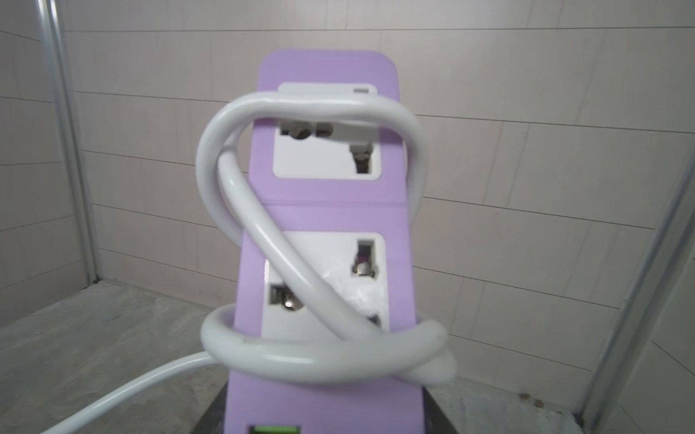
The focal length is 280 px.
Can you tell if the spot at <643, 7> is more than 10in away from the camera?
Yes.
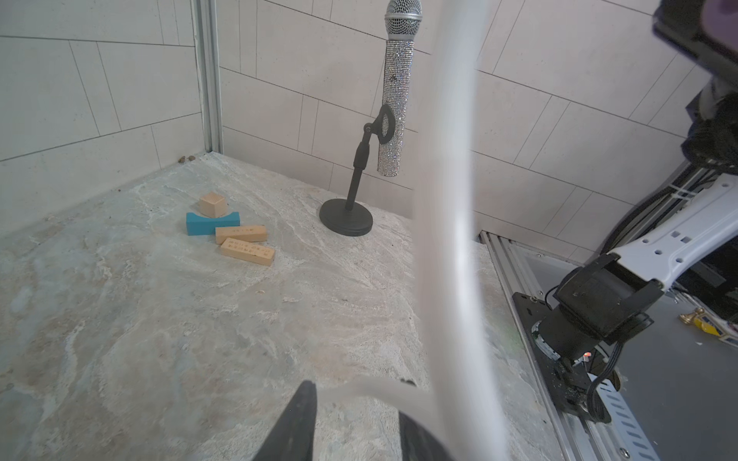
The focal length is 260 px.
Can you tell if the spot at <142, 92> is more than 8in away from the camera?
Yes.
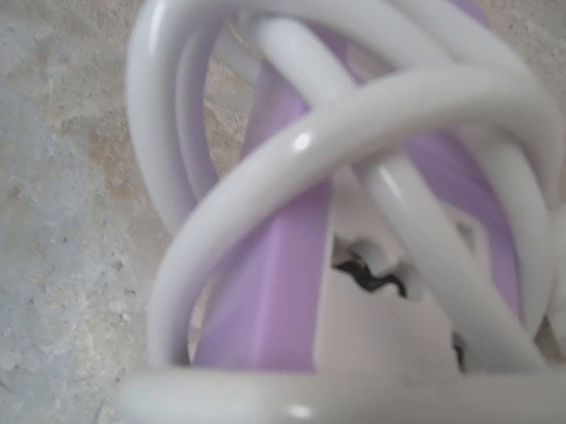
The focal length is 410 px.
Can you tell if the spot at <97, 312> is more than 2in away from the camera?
Yes.
